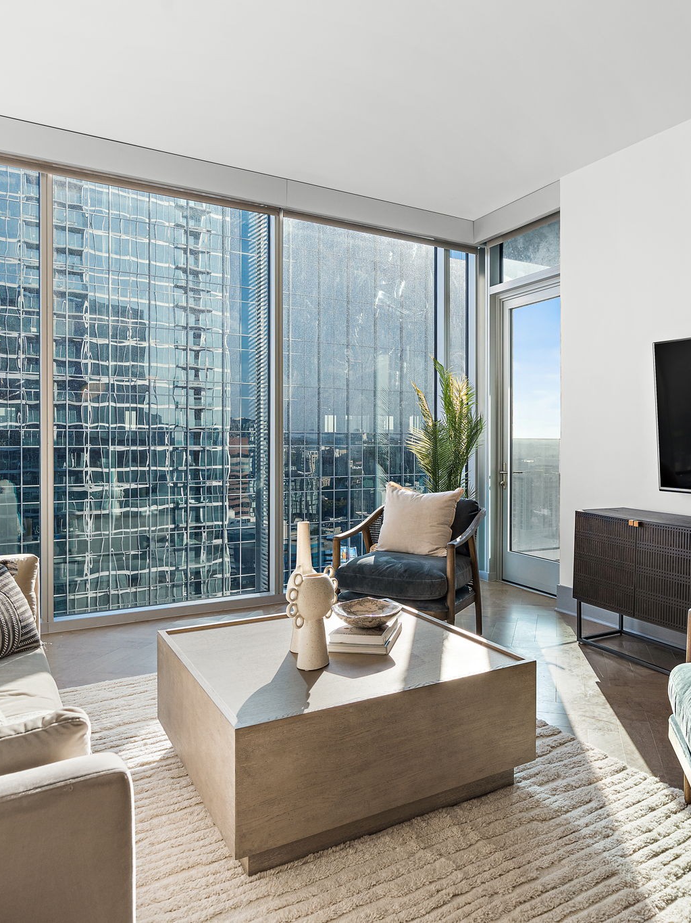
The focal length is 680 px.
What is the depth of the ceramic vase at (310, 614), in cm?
206.6
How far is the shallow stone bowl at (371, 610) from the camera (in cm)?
231.1
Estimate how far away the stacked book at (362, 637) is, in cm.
220.7
